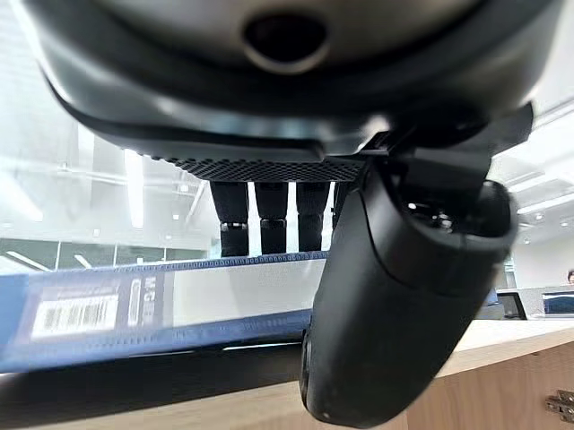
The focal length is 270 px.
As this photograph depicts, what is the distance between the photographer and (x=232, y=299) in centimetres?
11.6

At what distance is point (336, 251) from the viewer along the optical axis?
68mm

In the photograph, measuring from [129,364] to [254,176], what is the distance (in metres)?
0.13

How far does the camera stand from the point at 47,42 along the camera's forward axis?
4.6 centimetres

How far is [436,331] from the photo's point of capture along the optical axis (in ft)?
0.20

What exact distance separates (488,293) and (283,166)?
0.06 metres

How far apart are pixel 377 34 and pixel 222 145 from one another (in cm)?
3.8

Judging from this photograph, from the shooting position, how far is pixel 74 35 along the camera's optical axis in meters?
0.04

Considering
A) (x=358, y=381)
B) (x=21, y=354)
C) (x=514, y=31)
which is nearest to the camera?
(x=514, y=31)

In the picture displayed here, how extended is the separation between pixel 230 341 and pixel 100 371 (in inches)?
3.42

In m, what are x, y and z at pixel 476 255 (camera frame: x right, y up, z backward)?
(0.033, -0.005, -0.050)

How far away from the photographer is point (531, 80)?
5.1cm

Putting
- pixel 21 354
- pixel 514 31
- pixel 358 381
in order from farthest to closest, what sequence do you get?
pixel 21 354, pixel 358 381, pixel 514 31

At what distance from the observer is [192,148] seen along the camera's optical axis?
0.06 m

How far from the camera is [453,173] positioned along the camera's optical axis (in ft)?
0.17

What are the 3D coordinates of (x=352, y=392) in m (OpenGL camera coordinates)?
(0.014, -0.045, -0.073)

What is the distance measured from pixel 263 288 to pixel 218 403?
0.06 meters

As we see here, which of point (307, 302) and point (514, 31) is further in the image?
point (307, 302)

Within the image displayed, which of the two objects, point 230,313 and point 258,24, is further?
point 230,313

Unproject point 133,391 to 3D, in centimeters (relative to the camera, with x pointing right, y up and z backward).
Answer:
(-8.1, -8.1, -13.3)

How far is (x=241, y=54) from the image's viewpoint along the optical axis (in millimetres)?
48

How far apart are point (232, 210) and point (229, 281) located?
33 mm

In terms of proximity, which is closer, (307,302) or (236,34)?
(236,34)
